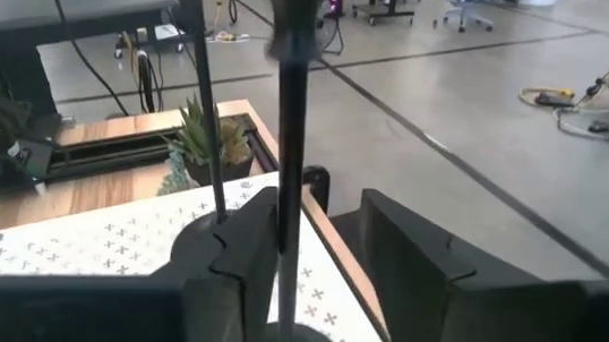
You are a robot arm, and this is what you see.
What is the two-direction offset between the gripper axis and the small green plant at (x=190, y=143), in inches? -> left: 5.1 inches / down: 4.4 inches
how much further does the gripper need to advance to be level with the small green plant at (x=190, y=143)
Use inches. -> 13.2 inches
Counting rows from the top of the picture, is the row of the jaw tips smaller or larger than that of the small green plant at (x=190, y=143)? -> larger
